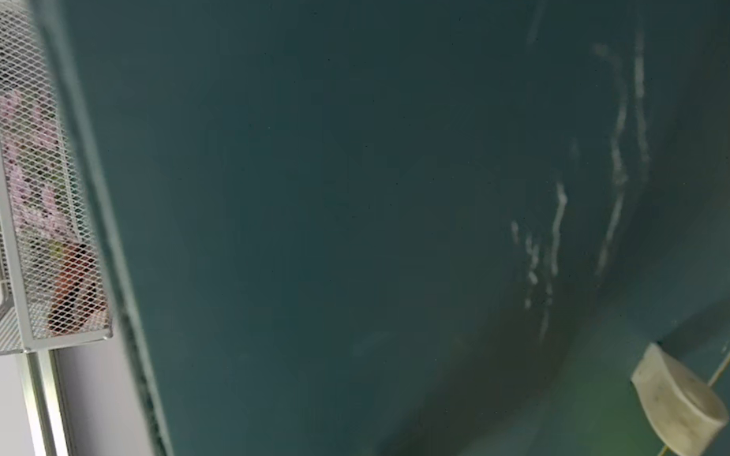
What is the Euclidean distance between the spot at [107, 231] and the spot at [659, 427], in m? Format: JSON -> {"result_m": 0.128}
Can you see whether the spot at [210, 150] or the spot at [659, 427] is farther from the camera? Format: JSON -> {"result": "spot at [659, 427]"}
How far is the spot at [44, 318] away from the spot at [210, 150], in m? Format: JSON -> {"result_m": 0.428}
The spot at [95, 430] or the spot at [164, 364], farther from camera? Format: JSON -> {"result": "spot at [95, 430]"}
